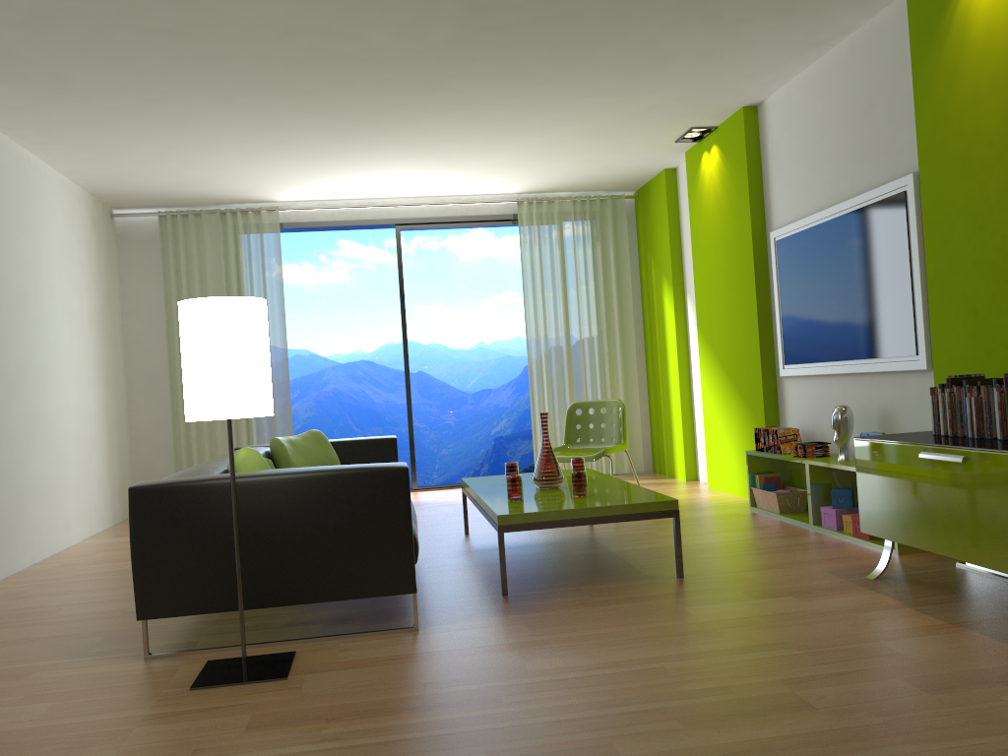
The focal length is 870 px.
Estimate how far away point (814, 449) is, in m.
4.953
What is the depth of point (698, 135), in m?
6.290
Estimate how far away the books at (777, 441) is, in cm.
539.6
